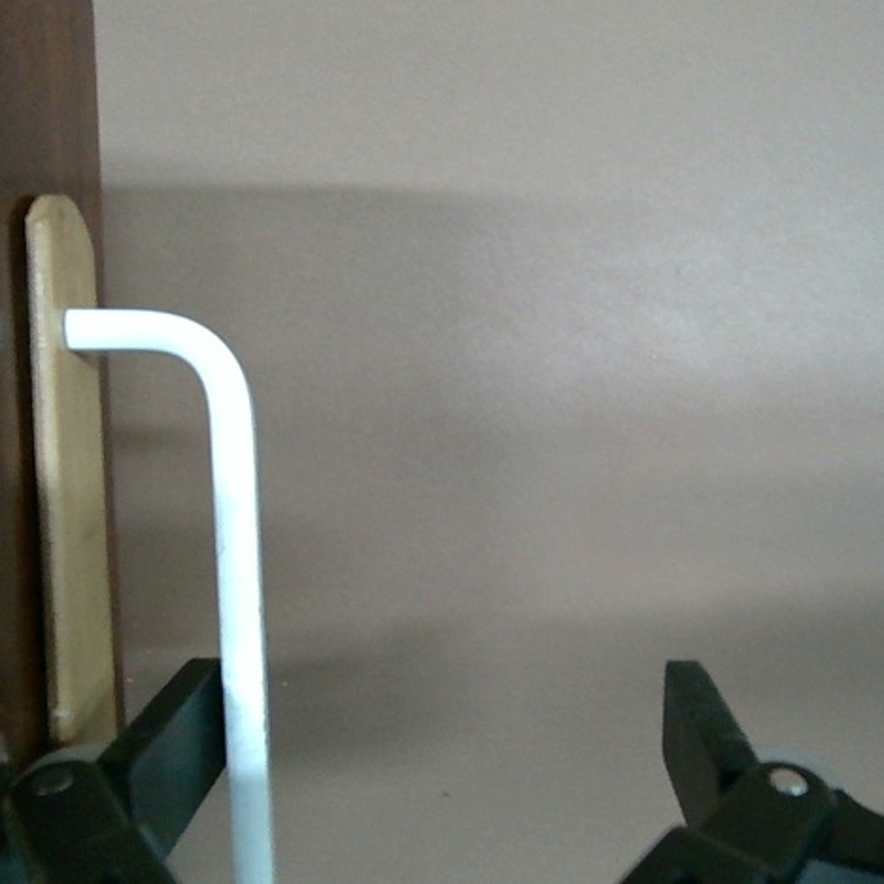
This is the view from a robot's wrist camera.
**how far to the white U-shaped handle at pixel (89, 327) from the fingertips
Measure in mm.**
About 109 mm straight-line.

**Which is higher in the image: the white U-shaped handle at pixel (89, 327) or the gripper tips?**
The white U-shaped handle at pixel (89, 327) is higher in the image.

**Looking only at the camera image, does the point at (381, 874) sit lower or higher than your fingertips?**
In the camera image, the point at (381, 874) appears lower than the fingertips.

